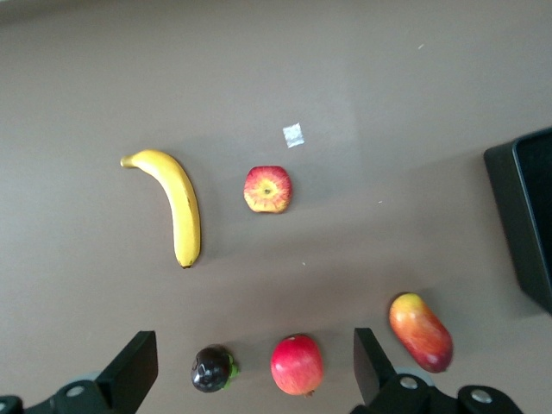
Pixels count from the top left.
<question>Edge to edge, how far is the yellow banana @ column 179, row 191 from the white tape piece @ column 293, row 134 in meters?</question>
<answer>0.150</answer>
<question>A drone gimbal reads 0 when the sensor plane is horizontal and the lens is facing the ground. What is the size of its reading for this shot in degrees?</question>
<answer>7</answer>
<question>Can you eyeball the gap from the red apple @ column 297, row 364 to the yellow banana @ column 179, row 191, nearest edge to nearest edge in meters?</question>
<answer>0.172</answer>
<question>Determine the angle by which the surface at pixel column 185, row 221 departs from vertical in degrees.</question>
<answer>76</answer>
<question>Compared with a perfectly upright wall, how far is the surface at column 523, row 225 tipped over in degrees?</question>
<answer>7</answer>
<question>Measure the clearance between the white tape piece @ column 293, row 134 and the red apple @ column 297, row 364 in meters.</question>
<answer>0.277</answer>
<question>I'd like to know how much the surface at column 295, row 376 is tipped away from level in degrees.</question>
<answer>6</answer>
